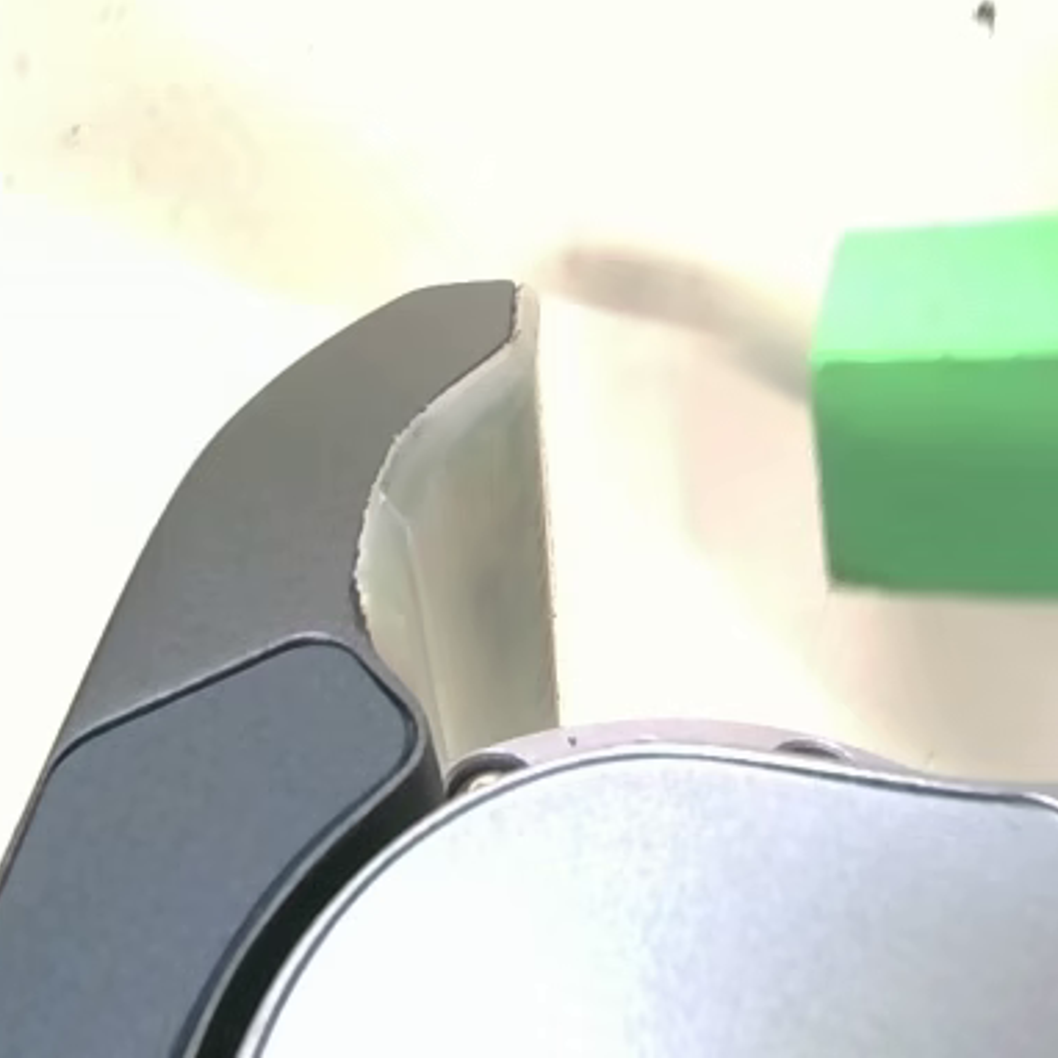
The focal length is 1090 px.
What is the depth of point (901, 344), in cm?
13.9
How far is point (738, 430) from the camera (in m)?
0.198
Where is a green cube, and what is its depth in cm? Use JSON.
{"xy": [984, 455], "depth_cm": 14.1}
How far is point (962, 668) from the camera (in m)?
0.211
